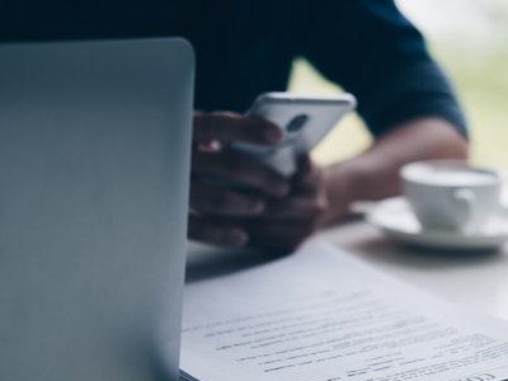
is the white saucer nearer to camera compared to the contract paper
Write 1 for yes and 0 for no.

0

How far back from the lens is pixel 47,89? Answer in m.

About 0.71 m

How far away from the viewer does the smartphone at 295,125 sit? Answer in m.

About 1.07 m

